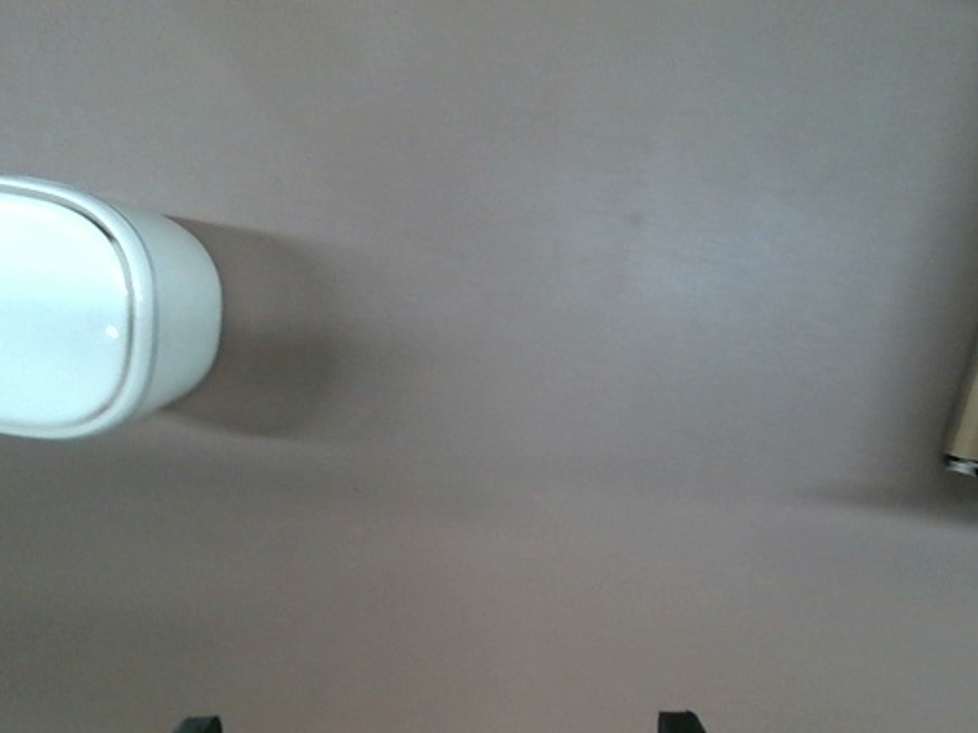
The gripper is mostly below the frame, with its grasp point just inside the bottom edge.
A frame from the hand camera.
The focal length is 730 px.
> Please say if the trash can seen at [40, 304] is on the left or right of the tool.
left
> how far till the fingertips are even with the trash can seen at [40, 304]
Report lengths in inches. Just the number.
8.8
